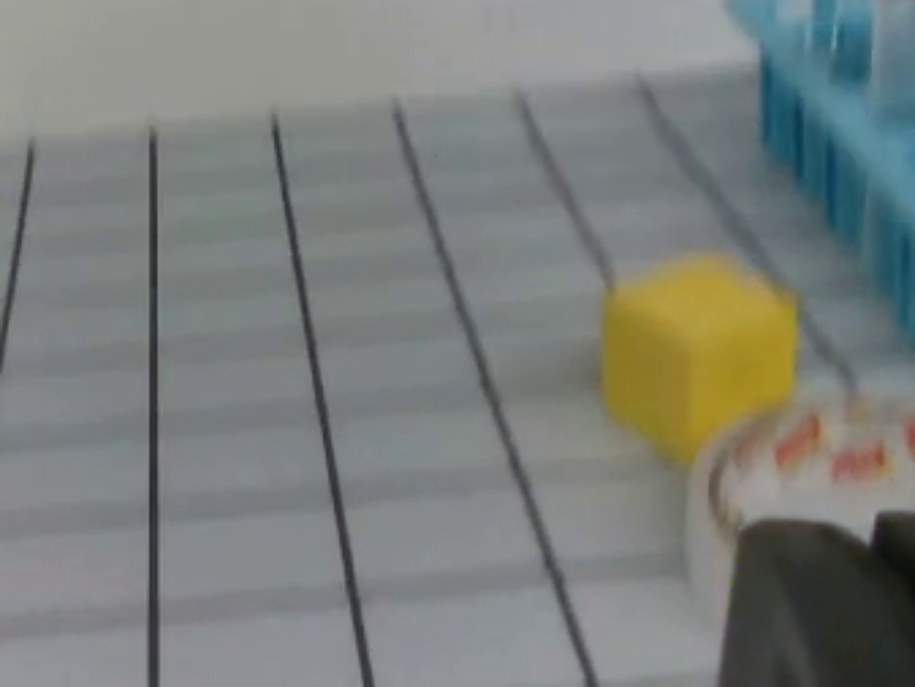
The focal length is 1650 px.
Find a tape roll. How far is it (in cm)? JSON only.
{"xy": [883, 476], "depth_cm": 43.2}
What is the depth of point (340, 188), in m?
0.623
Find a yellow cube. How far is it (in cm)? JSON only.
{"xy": [693, 348], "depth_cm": 42.7}
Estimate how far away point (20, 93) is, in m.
0.665
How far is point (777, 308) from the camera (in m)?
0.437
